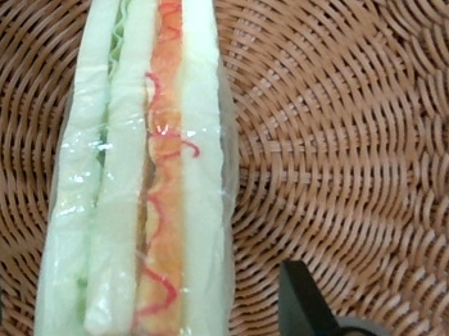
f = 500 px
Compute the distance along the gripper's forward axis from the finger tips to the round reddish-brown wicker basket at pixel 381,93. 2.7 inches
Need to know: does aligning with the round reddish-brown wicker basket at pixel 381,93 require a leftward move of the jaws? no
